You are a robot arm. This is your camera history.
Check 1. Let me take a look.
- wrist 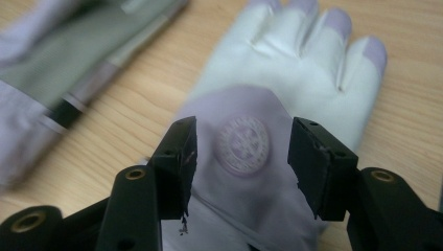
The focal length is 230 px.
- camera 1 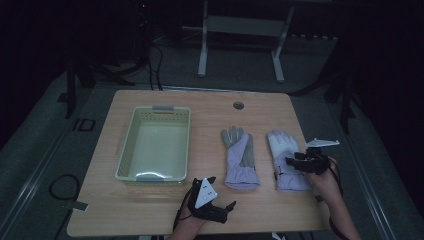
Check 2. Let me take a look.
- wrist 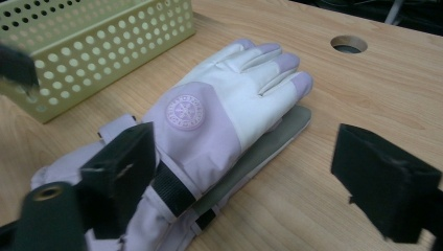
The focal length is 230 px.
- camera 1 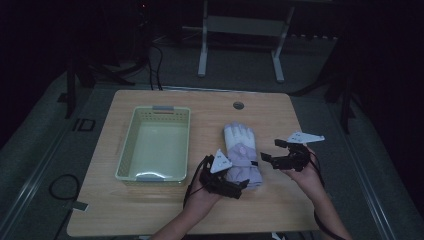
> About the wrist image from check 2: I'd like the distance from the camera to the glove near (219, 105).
0.181 m.
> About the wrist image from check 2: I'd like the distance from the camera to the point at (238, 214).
0.194 m.
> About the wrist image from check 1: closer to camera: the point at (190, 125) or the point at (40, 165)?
The point at (190, 125).
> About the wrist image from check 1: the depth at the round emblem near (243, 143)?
0.140 m.
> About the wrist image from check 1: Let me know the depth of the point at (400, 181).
0.063 m.
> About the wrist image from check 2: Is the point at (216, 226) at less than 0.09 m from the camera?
No.
